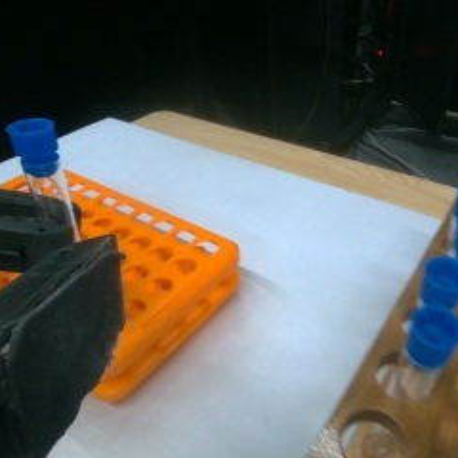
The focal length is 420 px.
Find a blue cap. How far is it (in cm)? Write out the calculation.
Location: (437, 329)
Edge pixels: (429, 368), (442, 308)
Size in the image = √((442 - 429)² + (368 - 308)²) = 61 px
Actual size ≈ 2.0 cm
Depth = focal length · actual size / size in the image = 420 · 2.0 / 61 = 13.8 cm
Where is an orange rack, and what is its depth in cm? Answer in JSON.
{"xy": [182, 260], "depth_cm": 28.2}
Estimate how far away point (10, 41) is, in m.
1.014
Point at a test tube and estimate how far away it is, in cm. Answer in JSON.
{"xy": [33, 138], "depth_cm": 15.4}
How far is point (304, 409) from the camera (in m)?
0.242
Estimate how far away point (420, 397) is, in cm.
15.2
